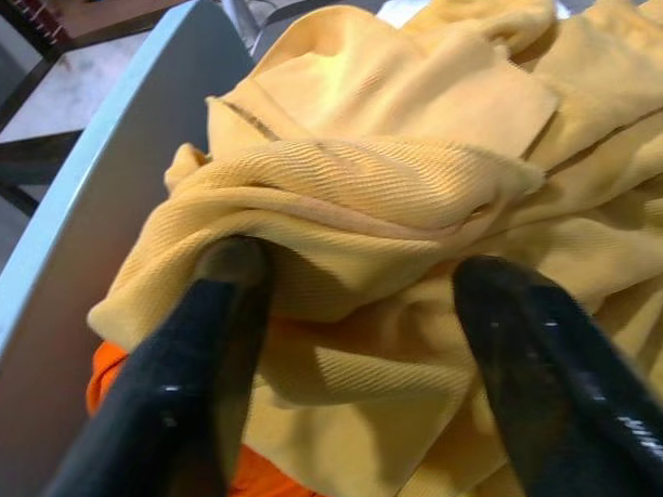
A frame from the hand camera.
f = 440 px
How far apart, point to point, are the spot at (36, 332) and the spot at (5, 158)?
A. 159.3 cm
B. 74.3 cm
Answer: B
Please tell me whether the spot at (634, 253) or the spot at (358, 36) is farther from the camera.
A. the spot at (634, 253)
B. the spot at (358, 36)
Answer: B
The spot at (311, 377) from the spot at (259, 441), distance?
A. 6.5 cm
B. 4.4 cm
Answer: B
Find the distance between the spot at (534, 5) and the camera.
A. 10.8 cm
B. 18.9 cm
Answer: B
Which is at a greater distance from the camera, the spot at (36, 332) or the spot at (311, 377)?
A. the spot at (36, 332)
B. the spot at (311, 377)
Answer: A
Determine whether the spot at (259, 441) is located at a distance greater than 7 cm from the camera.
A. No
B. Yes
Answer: B
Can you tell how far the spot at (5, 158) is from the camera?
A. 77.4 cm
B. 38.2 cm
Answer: A
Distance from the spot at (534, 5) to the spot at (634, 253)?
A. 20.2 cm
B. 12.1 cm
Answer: B
